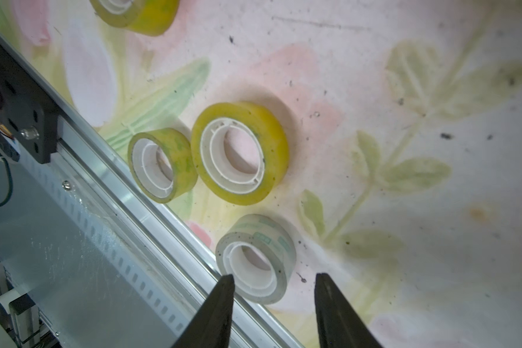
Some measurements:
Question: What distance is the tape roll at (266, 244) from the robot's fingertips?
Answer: Approximately 0.019 meters.

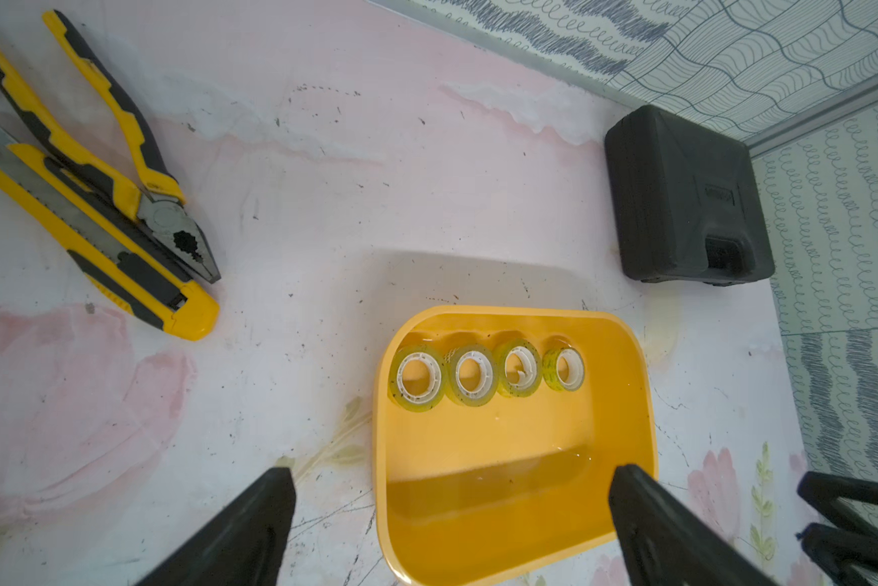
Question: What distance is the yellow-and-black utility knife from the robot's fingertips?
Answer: Approximately 0.236 meters.

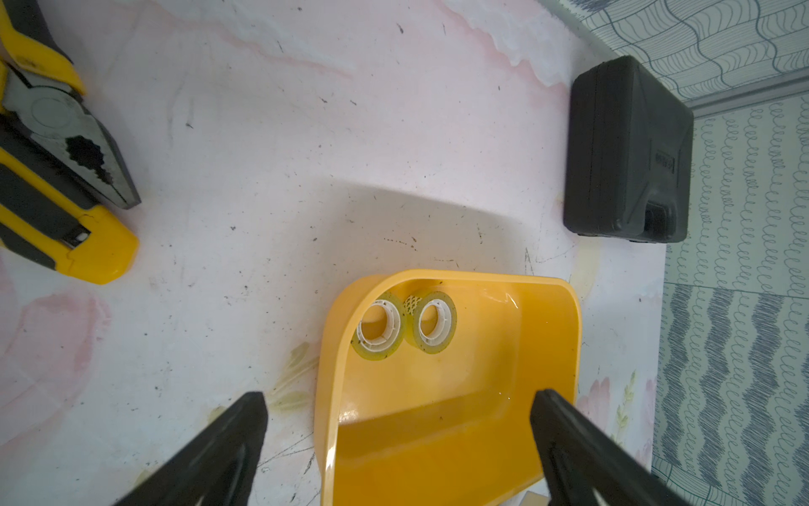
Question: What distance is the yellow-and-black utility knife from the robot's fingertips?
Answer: Approximately 0.180 meters.

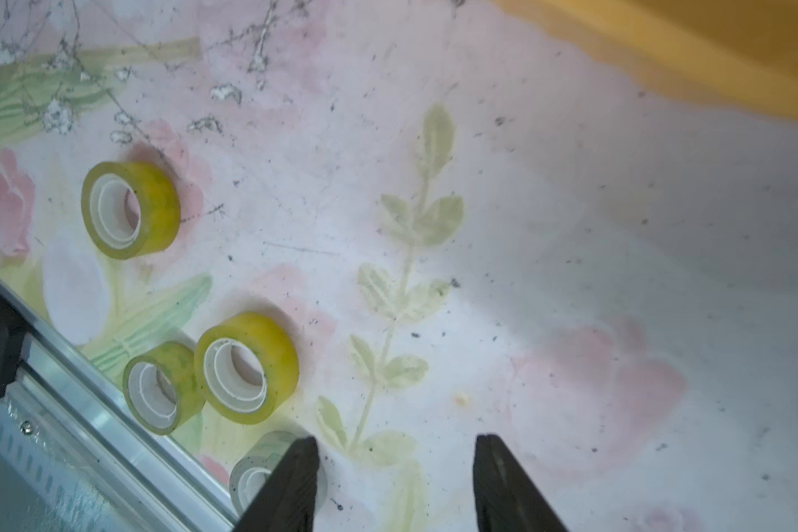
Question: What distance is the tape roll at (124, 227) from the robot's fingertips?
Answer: Approximately 0.187 meters.

